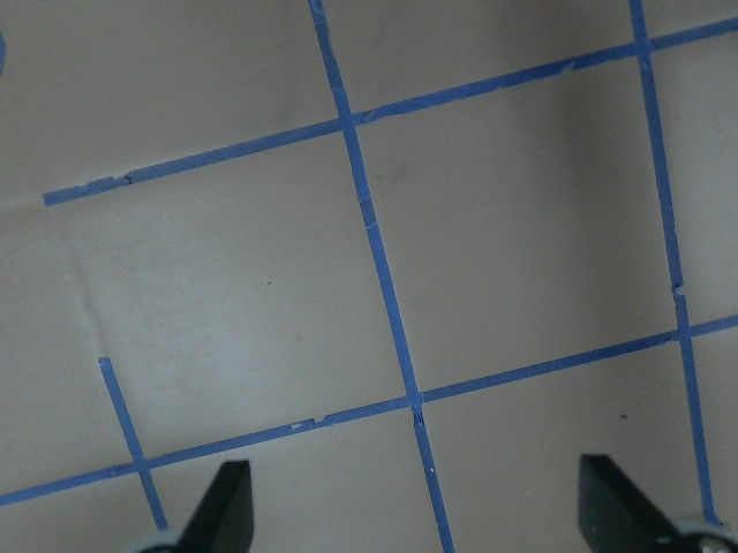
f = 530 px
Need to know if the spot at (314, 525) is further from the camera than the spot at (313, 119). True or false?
true
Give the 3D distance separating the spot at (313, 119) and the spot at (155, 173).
Best guess: 5.2 inches.
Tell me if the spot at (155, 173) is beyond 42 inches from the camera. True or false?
false
